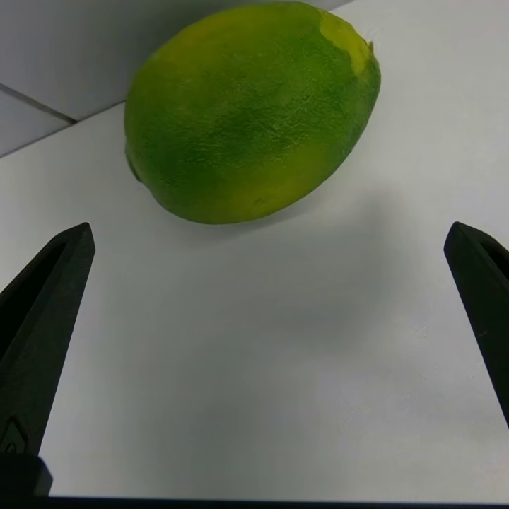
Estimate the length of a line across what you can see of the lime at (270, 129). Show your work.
True size ≈ 6.4 cm
Edge pixels: (181, 30), (320, 184)
Apparent size = √((320 − 181)² + (184 − 30)²) = 207 px
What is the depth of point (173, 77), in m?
0.135
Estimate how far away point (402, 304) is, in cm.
17.7
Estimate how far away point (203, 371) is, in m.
0.197
